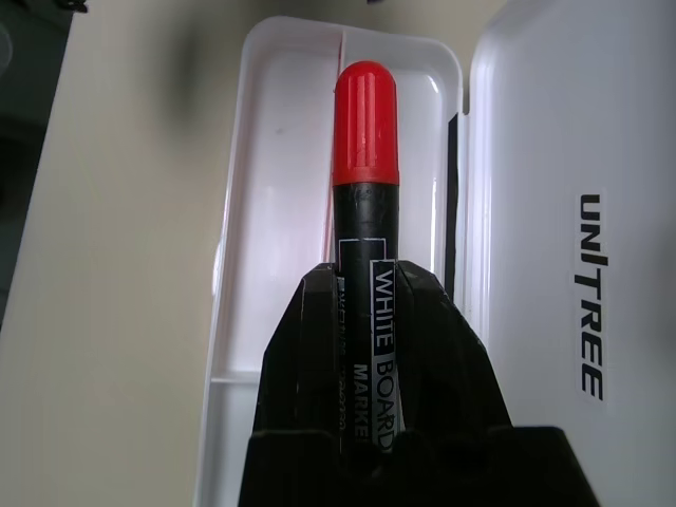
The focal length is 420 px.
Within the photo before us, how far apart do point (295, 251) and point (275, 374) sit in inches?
3.10

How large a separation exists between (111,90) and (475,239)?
15.1 cm

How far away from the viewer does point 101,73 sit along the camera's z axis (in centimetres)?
16.1

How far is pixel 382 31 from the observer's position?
0.581 feet

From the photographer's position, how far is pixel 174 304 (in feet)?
0.503

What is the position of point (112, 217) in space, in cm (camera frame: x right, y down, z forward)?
(-8.1, -1.3, 15.5)

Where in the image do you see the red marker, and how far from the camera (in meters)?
(365, 126), 0.110 meters

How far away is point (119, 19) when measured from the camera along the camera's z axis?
16.4 centimetres

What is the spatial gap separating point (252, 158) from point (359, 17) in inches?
3.10

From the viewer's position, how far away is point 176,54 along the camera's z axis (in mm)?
166

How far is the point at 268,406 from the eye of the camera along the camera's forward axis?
76mm

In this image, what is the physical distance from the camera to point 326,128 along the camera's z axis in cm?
16.6

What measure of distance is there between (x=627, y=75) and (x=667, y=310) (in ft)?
0.200

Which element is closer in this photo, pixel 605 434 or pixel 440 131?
pixel 605 434

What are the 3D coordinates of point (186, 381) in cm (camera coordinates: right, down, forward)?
(-5.2, 4.7, 15.0)

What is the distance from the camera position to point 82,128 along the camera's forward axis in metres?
0.158
